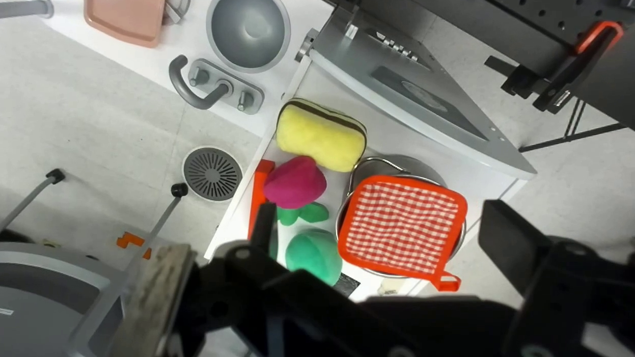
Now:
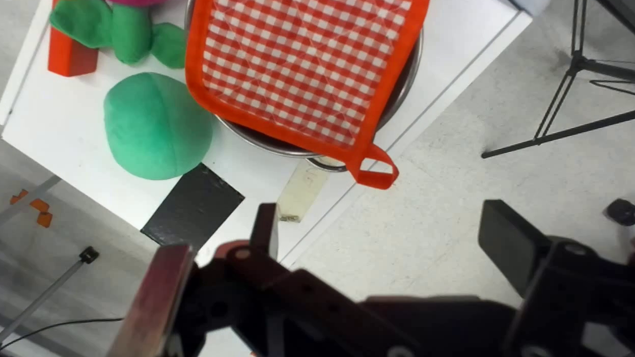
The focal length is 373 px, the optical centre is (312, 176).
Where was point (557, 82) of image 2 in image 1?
hidden
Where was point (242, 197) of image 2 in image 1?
[359, 283]
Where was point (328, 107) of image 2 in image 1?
[417, 256]
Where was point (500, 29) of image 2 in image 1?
[510, 184]
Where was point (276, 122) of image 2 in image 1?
[389, 265]
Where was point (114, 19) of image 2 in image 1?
[285, 211]
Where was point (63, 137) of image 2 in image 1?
hidden
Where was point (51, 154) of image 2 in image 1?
hidden
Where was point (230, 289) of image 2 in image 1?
on the gripper
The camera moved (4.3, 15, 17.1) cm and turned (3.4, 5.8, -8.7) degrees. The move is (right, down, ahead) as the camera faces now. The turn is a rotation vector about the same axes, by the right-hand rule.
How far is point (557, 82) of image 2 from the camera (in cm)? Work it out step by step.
Match in image 1: hidden, so can't triangulate
Depth by eye ≈ 108.3 cm
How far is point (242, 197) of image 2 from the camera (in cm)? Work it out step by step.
Match in image 1: (359, 283)
Lens distortion: small
Without the rotation = (359, 283) rotated by (-3.4, -5.8, 8.7) degrees = (303, 310)
Parallax in y = 310 - 197 = 113 px
Pixels from centre = 310 - 176 = 134 px
Depth = (focal length * move down - pixels from centre * move ahead) / parallax = (373 * 15 - 134 * 17.1) / 113 = (5595 - 2291.4) / 113 = 3303.6 / 113 = 29.2 cm
